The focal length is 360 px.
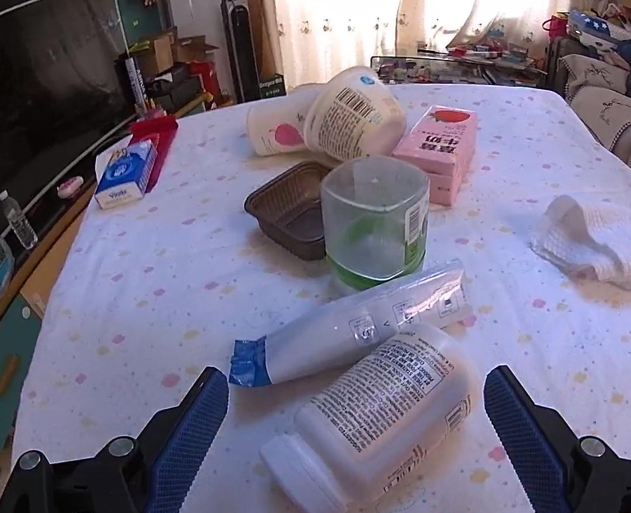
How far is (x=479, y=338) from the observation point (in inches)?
6.91

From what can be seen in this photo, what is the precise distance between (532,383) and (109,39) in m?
2.143

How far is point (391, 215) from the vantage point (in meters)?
0.155

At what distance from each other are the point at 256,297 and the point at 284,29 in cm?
288.8

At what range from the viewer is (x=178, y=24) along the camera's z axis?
1957mm

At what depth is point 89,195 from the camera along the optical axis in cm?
122.7

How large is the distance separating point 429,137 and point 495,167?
8.3cm

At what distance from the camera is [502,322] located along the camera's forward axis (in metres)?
0.180

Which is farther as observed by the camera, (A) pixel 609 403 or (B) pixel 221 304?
(B) pixel 221 304

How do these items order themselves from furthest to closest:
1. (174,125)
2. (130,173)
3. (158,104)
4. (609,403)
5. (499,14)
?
(499,14) > (158,104) > (174,125) > (130,173) > (609,403)

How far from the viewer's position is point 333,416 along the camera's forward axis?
0.113 m

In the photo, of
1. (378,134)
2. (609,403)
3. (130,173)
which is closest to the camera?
(609,403)

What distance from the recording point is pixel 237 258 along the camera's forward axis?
0.808 ft

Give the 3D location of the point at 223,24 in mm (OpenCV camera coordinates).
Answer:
(-652, -1549, 1979)

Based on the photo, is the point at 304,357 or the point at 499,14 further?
the point at 499,14

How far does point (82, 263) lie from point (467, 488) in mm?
325

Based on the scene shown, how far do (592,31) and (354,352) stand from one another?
8.400 ft

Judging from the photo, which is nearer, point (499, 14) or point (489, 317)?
point (489, 317)

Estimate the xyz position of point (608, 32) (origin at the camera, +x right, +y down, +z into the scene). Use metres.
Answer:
(1.764, -1.479, 1.333)

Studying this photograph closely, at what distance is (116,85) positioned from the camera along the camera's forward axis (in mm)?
1561

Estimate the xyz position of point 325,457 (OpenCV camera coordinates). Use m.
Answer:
(0.002, 0.066, 0.106)

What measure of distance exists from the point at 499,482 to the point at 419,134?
0.834 feet

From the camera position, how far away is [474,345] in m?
0.173
